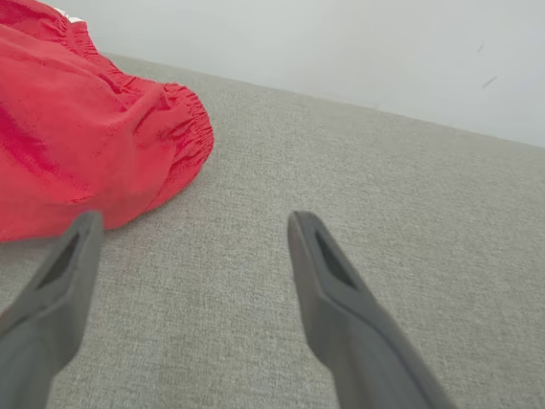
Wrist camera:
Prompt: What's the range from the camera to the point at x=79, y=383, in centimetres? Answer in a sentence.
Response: From the lens, the point at x=79, y=383 is about 17.3cm away.

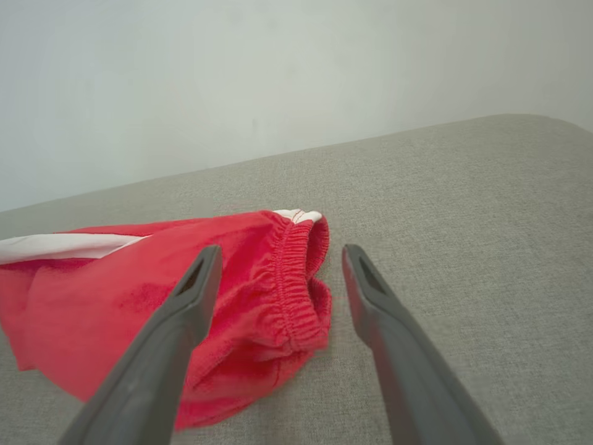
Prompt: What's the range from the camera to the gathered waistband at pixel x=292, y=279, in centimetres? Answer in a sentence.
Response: From the lens, the gathered waistband at pixel x=292, y=279 is about 15.4cm away.

